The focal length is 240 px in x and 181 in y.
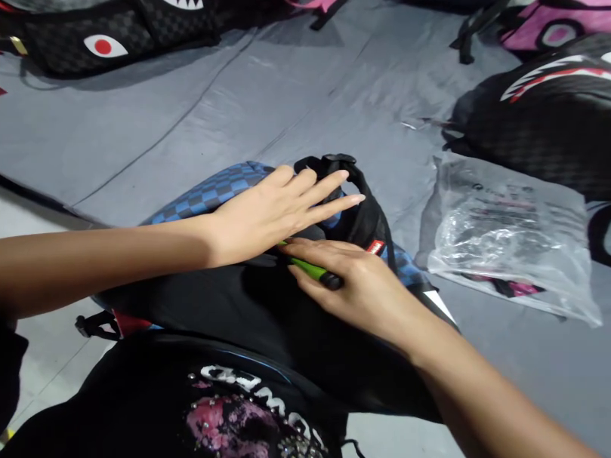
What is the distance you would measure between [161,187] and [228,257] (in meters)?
0.295

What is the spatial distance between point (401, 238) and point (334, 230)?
21.8 centimetres

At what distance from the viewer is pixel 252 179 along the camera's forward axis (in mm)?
224

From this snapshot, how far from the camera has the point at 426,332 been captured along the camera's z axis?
22.0 centimetres

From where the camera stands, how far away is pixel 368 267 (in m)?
0.222

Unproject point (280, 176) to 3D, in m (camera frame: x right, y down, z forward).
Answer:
(-0.023, -0.066, 0.223)

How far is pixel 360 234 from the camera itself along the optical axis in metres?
0.310

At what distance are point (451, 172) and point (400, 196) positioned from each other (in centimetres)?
11.9

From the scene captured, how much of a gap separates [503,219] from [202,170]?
0.520m

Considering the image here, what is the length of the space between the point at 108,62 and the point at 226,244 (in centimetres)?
62.1

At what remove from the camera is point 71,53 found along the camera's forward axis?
1.013 ft

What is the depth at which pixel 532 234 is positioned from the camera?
0.516 meters

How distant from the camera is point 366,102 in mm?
606

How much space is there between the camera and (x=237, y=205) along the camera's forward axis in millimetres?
198

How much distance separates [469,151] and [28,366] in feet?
5.944

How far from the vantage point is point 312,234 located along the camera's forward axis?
1.082 ft

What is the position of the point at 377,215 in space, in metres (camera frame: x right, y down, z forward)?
(0.076, -0.022, 0.313)

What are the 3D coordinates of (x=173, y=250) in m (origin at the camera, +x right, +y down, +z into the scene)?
(-0.094, 0.022, 0.156)
